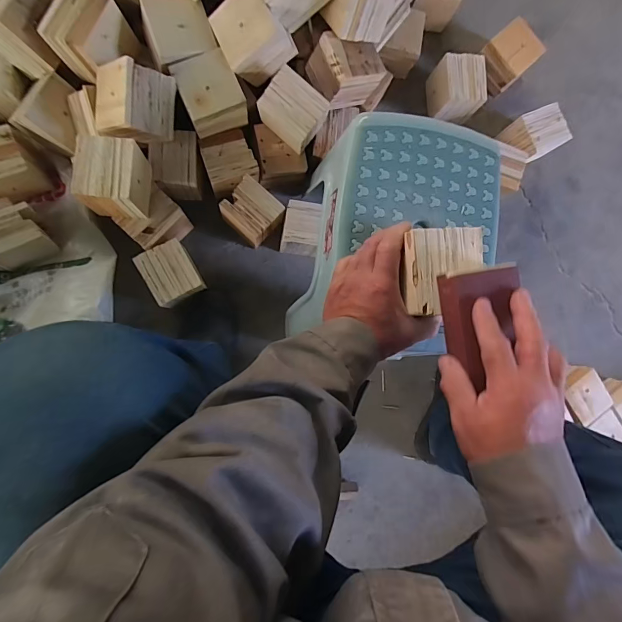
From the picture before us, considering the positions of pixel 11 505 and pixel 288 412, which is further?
pixel 288 412

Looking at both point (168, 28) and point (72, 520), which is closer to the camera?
point (72, 520)

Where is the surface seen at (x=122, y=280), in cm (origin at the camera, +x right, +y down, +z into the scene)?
(-33.9, -5.6, 68.6)

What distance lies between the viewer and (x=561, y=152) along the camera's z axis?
2.924ft

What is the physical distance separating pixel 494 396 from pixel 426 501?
0.559 metres

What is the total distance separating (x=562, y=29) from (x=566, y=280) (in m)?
0.578

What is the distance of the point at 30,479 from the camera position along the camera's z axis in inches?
8.40

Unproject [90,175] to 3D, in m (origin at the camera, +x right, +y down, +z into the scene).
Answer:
(-0.325, -0.200, 0.562)

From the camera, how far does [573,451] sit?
450 mm

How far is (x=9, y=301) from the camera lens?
2.262 feet

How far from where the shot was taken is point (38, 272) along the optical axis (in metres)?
0.689

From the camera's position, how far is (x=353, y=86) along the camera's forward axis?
2.146 feet

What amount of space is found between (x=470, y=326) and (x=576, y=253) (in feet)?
2.367

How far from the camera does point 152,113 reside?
59.2 cm

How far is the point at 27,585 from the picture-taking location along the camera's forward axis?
0.581ft

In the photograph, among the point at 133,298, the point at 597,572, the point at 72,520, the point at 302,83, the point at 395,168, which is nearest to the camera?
the point at 72,520

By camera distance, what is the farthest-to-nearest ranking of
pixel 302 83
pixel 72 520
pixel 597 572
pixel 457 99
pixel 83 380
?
pixel 457 99 → pixel 302 83 → pixel 597 572 → pixel 83 380 → pixel 72 520

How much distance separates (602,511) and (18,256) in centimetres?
89.7

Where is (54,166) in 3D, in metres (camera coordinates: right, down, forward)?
(-0.493, -0.278, 0.730)

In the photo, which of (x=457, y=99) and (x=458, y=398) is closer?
(x=458, y=398)

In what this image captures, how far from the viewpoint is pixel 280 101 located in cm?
60.9

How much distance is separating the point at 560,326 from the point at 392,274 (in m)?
0.700

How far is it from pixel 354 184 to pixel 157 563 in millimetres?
433
